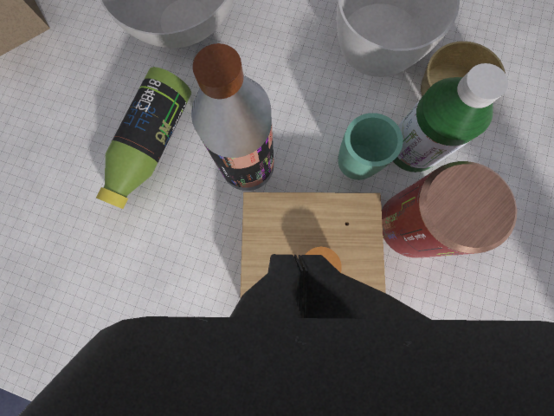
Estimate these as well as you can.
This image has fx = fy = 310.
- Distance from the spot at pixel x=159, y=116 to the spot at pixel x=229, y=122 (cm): 15.5 cm
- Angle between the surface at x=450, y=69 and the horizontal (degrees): 0 deg
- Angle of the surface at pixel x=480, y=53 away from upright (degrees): 10 deg
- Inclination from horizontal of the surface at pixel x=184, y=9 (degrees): 0 deg
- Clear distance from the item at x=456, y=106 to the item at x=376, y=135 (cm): 0.9 cm
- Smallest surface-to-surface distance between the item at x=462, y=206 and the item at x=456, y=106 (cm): 2.4 cm
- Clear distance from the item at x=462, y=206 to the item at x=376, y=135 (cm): 2.9 cm
